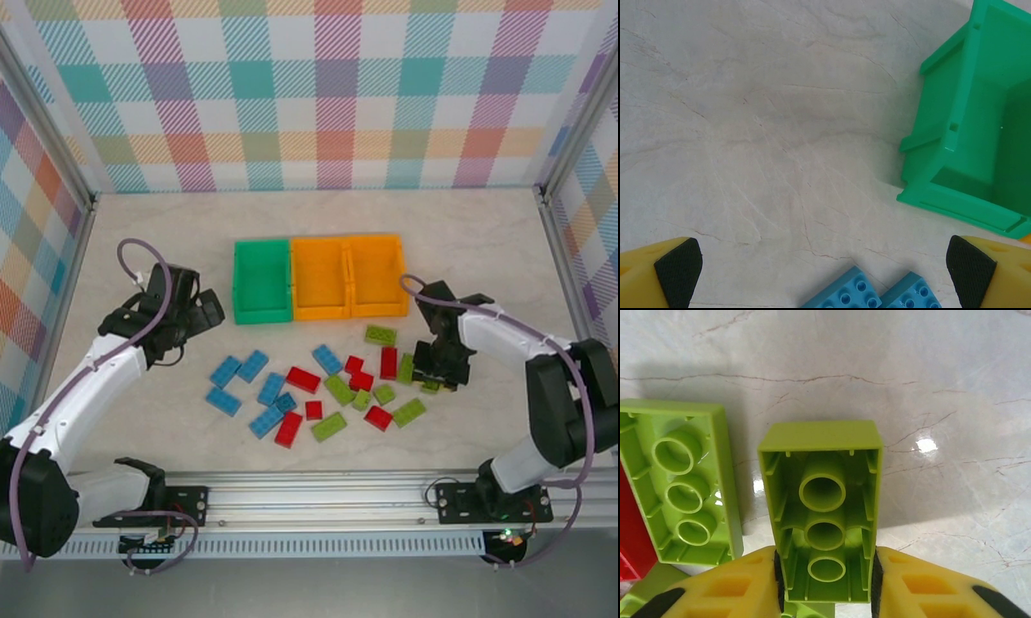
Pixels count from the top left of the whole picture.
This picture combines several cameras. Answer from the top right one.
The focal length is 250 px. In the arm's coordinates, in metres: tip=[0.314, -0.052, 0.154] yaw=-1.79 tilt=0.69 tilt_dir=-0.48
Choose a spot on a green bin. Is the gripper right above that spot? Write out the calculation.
Green bin: at (953, 128)
Spot straight below the gripper: (790, 226)
Error right in the picture ≈ 0.110 m
Error up in the picture ≈ 0.072 m
Picture right, in the arm's axes = (cos(yaw), sin(yaw)) = (cos(-1.79), sin(-1.79)) = (-0.217, -0.976)
Picture up, in the arm's axes = (-sin(yaw), cos(yaw)) = (0.976, -0.217)
Move = error right · picture right + error up · picture up = 0.110 · (-0.217, -0.976) + 0.072 · (0.976, -0.217) = (0.046, -0.123) m
Target = tip + move = (0.314, -0.052) + (0.046, -0.123) = (0.360, -0.175) m
Distance to move = √(0.046² + (-0.123)²) = 0.131 m
Lined up (within 0.02 m)? 0.131 ≥ 0.02, so no
